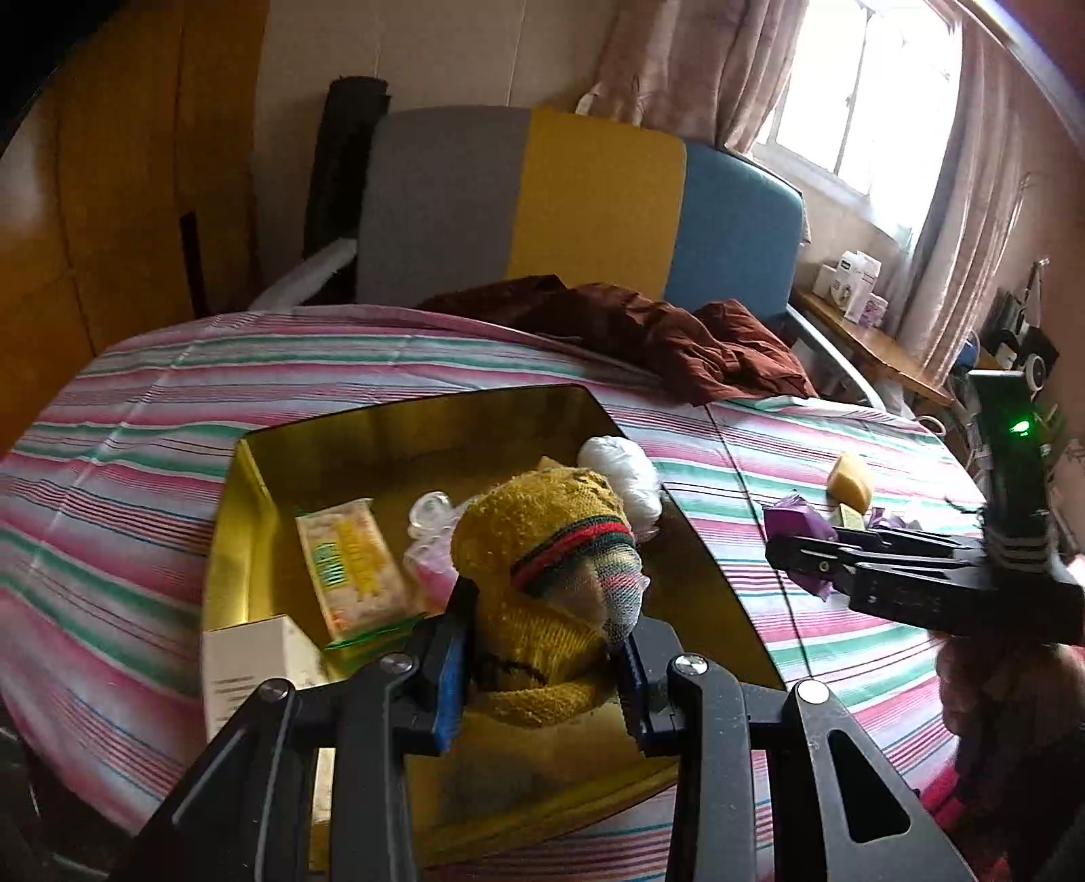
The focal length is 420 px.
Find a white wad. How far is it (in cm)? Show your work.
Pixel: (624, 475)
Endpoints: (594, 437), (658, 519)
Apparent size = sqrt((658 - 594)^2 + (519 - 437)^2) = 104 px
Physical size: about 6.6 cm
Depth = focal length * physical size / apparent size = 420 * 6.6 / 104 = 26.7 cm
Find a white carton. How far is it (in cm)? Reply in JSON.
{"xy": [258, 672], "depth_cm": 13.7}
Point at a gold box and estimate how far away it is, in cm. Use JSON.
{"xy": [251, 490], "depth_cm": 25.1}
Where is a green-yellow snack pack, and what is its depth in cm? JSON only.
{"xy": [347, 564], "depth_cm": 22.1}
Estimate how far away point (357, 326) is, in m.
0.47
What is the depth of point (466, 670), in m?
0.09
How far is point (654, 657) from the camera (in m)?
0.08
